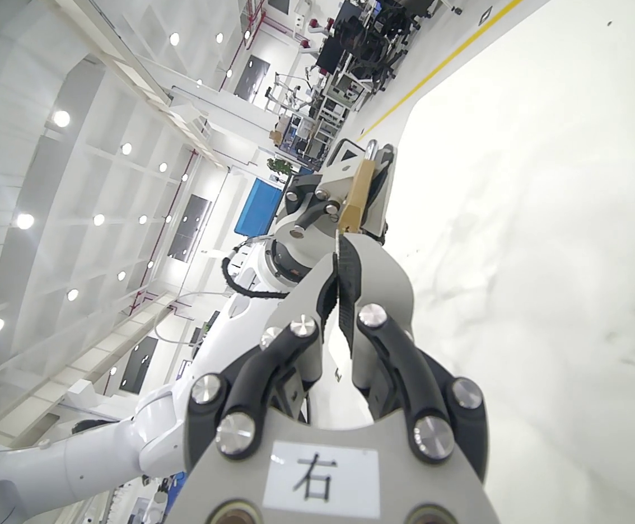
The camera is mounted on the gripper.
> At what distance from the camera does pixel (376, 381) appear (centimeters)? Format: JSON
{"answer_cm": 8.4}
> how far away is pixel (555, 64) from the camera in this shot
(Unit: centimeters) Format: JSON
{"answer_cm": 24.2}
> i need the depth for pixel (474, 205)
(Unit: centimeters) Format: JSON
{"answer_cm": 30.1}
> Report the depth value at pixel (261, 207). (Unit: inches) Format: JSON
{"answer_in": 78.5}
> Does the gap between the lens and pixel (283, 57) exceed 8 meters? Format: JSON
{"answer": false}
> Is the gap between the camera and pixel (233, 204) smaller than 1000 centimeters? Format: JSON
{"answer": true}
